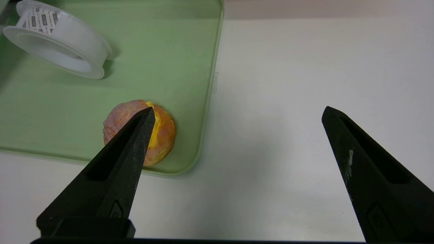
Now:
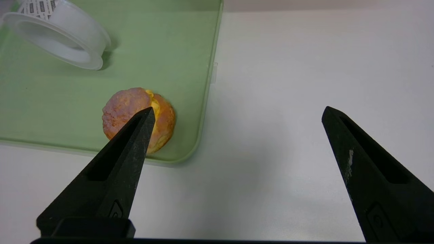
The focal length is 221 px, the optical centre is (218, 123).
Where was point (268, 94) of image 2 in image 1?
[269, 105]
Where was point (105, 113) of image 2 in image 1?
[106, 127]
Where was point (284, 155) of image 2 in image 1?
[285, 168]
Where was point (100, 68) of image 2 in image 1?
[102, 77]
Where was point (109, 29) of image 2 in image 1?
[110, 37]
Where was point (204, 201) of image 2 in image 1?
[205, 213]
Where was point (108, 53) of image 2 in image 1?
[110, 61]
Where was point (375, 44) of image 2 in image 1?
[378, 54]
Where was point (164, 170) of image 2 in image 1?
[165, 181]
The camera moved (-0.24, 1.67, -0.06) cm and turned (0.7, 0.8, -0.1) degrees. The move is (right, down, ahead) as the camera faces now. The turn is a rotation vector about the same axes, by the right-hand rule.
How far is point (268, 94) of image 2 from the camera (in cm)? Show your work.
Match in image 1: (269, 105)
Lens distortion: small
Corrected for the turn = (269, 105) rotated by (-0.7, -0.8, 0.1) degrees = (266, 108)
Parallax in y = 108 - 94 = 14 px
Pixels from centre = 108 - 123 = -15 px
Depth = (focal length × move down - pixels from centre × move ahead) / parallax = (221 × 1.67 - (-15) × (-0.06)) / 14 = (369.07 - 0.9) / 14 = 368.17 / 14 = 26.3 cm
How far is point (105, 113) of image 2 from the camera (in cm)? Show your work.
Match in image 1: (106, 127)
Lens distortion: small
Corrected for the turn = (106, 127) rotated by (-0.7, -0.8, 0.1) degrees = (102, 130)
Parallax in y = 130 - 113 = 17 px
Pixels from centre = 130 - 123 = 7 px
Depth = (focal length × move down - pixels from centre × move ahead) / parallax = (221 × 1.67 - 7 × (-0.06)) / 17 = (369.07 - (-0.42)) / 17 = 369.49 / 17 = 21.7 cm
